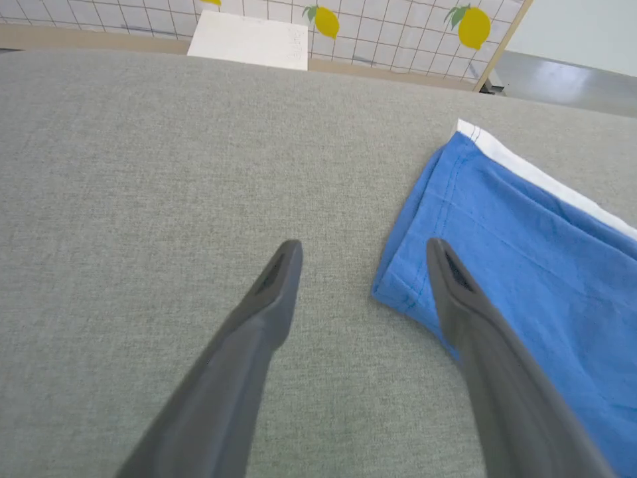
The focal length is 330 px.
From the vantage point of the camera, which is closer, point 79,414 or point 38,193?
point 79,414

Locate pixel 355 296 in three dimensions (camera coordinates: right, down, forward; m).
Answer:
(0.020, 0.031, 0.176)

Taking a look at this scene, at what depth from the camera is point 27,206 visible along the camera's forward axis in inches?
7.44

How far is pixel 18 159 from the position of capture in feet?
0.674

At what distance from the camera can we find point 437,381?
0.523 feet

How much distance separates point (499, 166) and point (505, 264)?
0.079 meters

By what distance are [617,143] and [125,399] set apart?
44.0 centimetres

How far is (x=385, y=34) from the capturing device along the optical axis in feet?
2.271

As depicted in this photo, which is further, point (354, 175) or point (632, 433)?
point (354, 175)

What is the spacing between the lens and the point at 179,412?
0.061m

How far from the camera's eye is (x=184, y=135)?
0.222 m

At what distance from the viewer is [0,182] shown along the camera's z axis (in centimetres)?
19.6

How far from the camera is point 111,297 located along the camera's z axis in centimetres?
16.8

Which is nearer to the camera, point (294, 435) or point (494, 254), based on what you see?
point (294, 435)

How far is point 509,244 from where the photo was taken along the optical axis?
0.193 metres

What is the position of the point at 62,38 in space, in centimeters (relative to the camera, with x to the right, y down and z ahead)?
(-55.1, -43.1, 70.7)

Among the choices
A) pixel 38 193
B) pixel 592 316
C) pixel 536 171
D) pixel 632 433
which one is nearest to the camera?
pixel 632 433

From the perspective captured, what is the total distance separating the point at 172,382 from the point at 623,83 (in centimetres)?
160.9

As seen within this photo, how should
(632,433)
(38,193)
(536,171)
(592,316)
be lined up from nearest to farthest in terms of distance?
(632,433)
(592,316)
(38,193)
(536,171)

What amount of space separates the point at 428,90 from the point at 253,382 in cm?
30.0

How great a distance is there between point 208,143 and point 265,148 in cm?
3.7

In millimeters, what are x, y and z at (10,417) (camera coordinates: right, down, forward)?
(-128, 75, 142)

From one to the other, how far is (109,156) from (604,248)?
1.033ft
